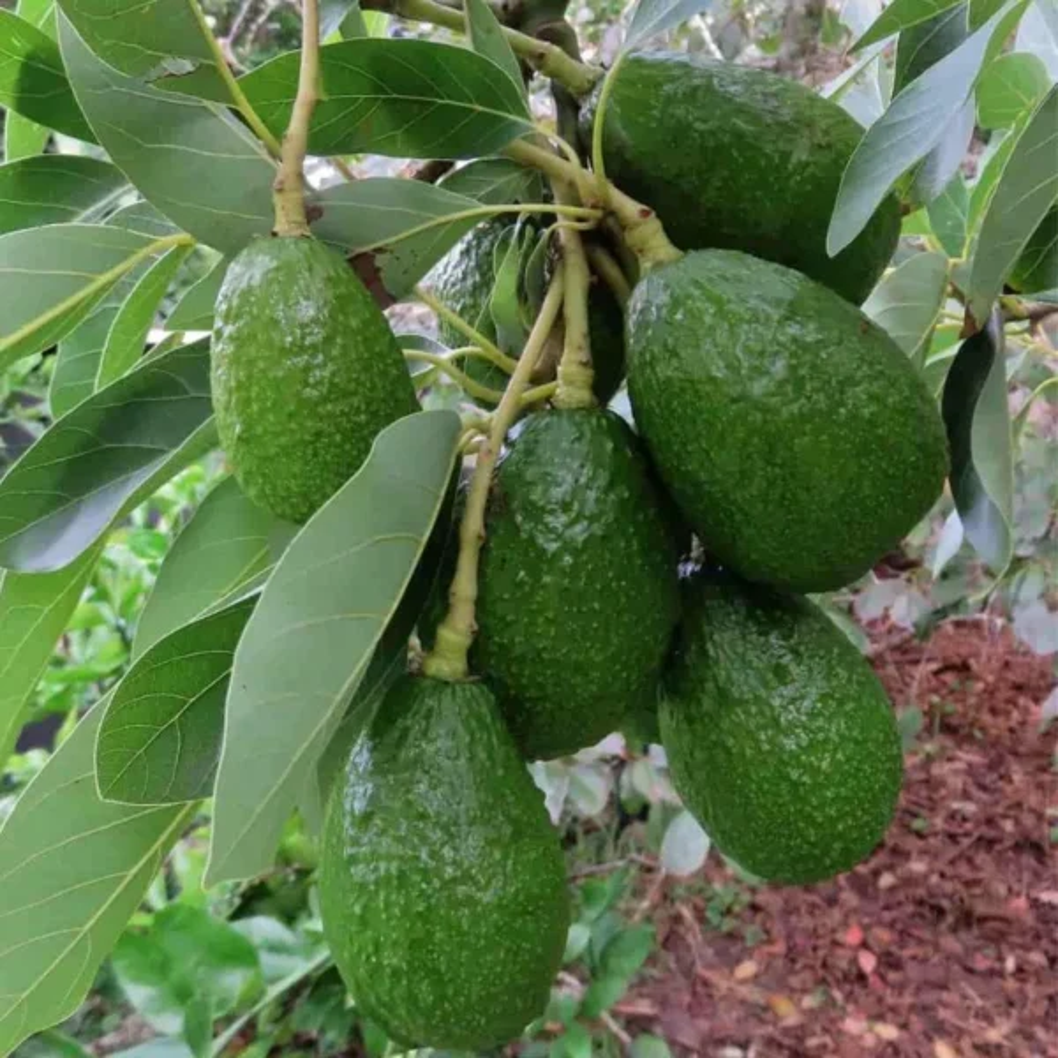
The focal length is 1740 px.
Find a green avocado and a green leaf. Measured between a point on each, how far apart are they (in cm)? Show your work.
Green avocado: pixel (443, 873), depth ~ 52.0 cm
Green leaf: pixel (323, 633), depth ~ 49.7 cm
Offset across the image ~ 8.0 cm
Depth offset = 52.0 - 49.7 = 2.3 cm
Distance = sqrt(offset across the image**2 + depth offset**2) = sqrt(8.0**2 + 2.3**2) = 8.3 cm
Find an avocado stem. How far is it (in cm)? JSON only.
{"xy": [476, 503], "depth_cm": 55.7}
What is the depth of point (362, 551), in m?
0.505
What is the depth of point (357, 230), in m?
0.578
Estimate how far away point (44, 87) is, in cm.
63.9
